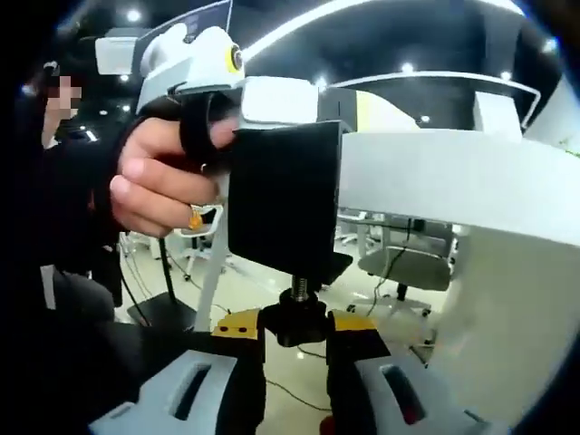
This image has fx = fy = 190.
What is the distance between the camera and the spot at pixel x=419, y=350? Answer in centimeters. 65.0
depth from camera for the spot at pixel x=282, y=83
Answer in centimeters. 6.8
Could you estimate how far the spot at pixel x=180, y=243 is from the camera? Answer in centimeters. 146.3
Which is the far one, the spot at pixel x=380, y=143 or the spot at pixel x=156, y=111? spot at pixel x=156, y=111
